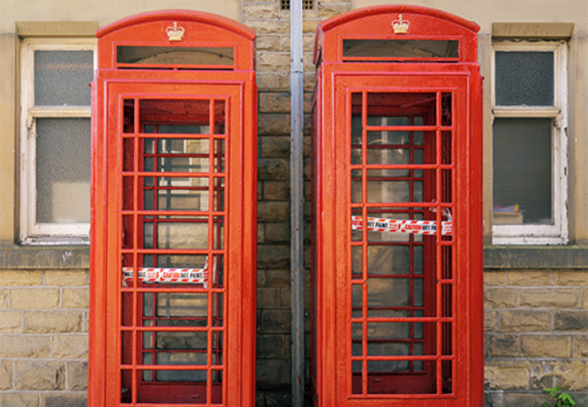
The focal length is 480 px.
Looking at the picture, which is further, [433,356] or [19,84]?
[19,84]

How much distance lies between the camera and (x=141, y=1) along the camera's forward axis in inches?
145

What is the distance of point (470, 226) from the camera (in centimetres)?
269

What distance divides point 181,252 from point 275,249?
104cm

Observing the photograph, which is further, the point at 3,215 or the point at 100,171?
the point at 3,215

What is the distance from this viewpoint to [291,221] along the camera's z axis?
3605mm

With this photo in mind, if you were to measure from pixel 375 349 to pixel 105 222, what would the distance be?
2.08 meters

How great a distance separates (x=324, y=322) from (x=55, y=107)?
274 centimetres

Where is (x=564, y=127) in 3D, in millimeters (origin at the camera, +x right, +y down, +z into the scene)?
(2172, -606, 3809)

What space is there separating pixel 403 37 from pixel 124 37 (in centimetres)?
159

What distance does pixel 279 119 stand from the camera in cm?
369

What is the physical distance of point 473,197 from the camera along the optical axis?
2689 millimetres

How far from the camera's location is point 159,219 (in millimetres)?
3447

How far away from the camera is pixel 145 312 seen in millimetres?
3402

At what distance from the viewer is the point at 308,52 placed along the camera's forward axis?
371 centimetres

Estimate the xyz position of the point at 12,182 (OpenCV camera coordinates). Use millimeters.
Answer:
(-2165, -163, 3650)

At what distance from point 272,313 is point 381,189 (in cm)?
125

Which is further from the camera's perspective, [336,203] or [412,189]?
[412,189]

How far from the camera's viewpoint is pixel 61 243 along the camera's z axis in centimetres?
376

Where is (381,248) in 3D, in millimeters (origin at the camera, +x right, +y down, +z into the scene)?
(654, 335, 3559)

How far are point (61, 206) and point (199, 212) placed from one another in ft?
5.73
